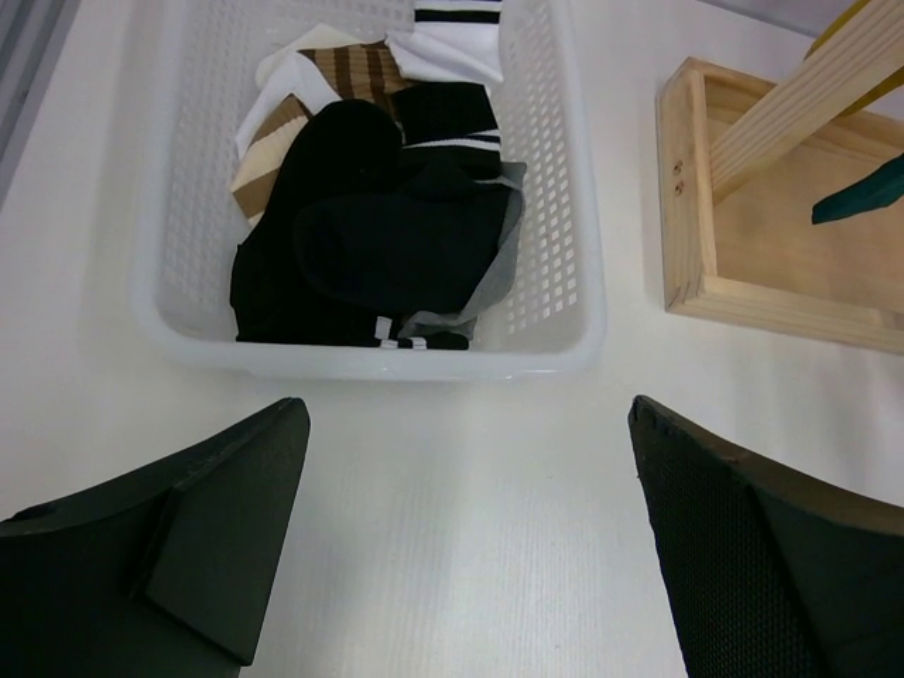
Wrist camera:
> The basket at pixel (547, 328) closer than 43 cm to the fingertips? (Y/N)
Y
